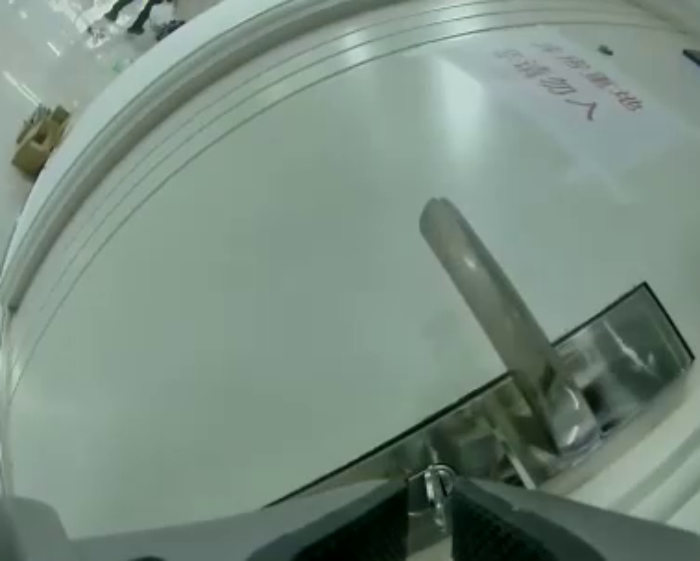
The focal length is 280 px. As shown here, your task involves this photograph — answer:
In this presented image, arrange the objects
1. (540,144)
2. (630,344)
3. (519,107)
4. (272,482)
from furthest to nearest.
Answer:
1. (519,107)
2. (540,144)
3. (272,482)
4. (630,344)

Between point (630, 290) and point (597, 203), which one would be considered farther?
point (597, 203)

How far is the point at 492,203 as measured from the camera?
20.2 centimetres

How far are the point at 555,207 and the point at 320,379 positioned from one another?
0.220m

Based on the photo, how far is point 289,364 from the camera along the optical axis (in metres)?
0.200

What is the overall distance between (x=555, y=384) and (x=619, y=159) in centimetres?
25.0

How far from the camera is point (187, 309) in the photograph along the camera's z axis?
263 millimetres

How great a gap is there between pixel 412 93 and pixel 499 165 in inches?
6.03

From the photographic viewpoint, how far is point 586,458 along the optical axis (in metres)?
0.099

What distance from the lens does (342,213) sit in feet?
0.803

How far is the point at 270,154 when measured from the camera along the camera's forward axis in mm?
325

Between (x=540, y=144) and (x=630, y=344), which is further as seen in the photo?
(x=540, y=144)

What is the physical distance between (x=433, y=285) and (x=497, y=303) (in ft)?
0.260

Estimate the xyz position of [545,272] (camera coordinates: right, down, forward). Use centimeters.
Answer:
(13.2, -1.2, 16.3)

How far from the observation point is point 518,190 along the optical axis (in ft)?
0.656

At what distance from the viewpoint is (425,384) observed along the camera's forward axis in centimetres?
15.9

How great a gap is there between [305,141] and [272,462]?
30.9 cm

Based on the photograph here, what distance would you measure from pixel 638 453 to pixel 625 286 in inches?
4.59

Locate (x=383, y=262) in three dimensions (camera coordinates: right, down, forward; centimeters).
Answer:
(2.4, -1.3, 20.9)

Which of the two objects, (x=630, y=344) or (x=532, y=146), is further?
(x=532, y=146)

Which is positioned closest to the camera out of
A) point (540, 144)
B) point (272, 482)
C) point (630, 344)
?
point (630, 344)

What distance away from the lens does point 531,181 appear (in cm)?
20.0

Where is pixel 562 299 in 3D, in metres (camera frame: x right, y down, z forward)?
(0.139, 0.007, 0.151)
